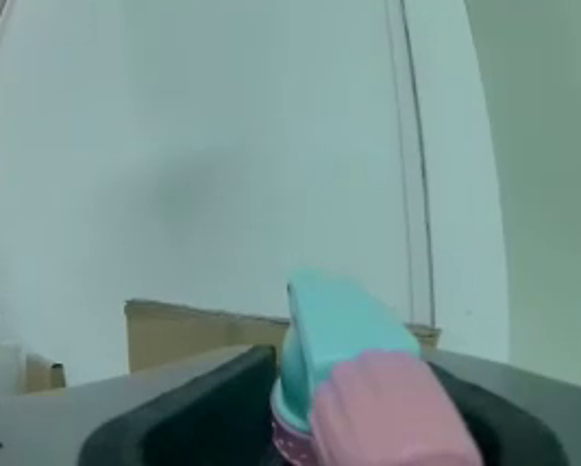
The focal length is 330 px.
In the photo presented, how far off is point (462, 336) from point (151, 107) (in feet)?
2.468

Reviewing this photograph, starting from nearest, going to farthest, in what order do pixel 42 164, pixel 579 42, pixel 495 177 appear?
pixel 495 177 → pixel 579 42 → pixel 42 164

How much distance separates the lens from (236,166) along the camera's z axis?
581mm

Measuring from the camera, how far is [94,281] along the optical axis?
776mm

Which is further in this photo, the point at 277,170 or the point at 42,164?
the point at 42,164

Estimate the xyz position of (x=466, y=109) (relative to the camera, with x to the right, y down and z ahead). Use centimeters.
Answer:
(23.8, -16.2, 38.4)

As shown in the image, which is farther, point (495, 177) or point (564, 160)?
point (564, 160)

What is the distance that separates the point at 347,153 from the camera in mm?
488

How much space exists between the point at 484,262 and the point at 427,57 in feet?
0.986

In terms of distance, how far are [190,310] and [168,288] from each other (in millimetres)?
79

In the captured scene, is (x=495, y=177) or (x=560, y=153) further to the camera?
(x=560, y=153)

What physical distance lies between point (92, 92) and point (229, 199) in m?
0.626

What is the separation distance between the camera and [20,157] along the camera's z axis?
107.0cm

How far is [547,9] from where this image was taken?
1.453 ft

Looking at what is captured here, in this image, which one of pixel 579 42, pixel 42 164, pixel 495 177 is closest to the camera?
pixel 495 177

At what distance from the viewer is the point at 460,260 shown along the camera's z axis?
0.391 metres

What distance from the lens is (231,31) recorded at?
1.976 ft

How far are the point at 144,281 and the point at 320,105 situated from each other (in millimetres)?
507

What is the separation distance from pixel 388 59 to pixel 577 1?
461 mm

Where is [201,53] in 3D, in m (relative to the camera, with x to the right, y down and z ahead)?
(-0.201, -0.380, 0.637)

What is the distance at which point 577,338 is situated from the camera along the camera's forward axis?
1.458 ft

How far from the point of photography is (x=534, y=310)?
0.485 metres

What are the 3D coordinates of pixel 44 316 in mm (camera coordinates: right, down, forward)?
(-761, 280, 918)
